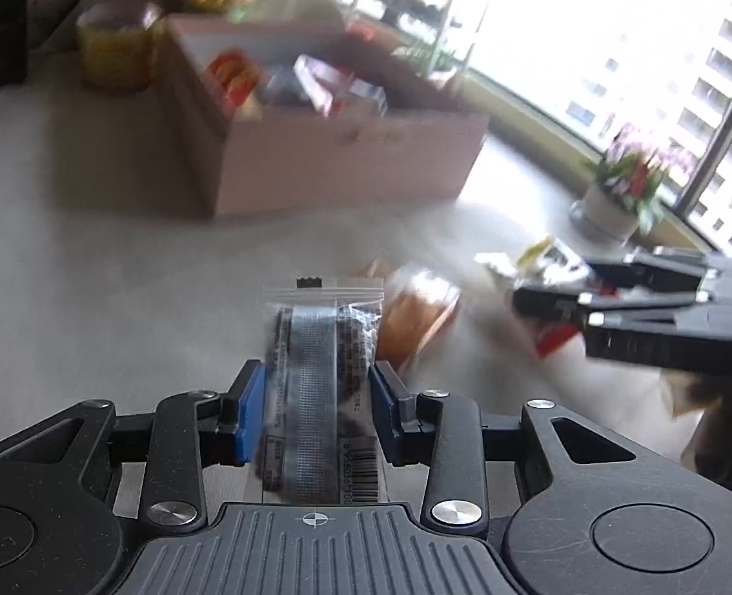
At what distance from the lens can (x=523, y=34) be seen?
2275 millimetres

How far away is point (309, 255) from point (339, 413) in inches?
6.05

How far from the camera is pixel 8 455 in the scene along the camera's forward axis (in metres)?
0.064

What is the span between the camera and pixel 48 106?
0.305 m

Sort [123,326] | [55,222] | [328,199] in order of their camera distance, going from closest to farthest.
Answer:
[123,326], [55,222], [328,199]

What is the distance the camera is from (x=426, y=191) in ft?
1.146

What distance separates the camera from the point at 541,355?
10.67 inches

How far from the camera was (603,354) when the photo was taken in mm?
188

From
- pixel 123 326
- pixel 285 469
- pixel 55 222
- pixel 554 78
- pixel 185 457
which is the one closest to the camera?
pixel 185 457

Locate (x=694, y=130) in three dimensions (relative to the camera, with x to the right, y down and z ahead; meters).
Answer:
(1.599, -0.741, 1.821)

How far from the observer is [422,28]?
7.933ft

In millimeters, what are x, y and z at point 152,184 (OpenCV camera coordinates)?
(-135, -71, 280)

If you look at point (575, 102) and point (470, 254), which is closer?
point (470, 254)

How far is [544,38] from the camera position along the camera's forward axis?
7.321 ft

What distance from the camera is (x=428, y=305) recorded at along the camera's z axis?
0.807 ft

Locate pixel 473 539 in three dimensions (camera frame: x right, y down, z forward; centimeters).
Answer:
(1.5, 3.3, 6.0)

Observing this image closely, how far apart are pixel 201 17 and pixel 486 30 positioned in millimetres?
2395

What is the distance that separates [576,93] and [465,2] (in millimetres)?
761

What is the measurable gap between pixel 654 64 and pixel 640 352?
8.144 ft

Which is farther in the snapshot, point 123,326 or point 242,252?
point 242,252

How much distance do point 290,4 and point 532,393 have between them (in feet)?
1.504

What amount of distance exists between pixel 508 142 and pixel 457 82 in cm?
43.7

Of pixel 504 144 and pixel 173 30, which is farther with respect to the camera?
pixel 504 144
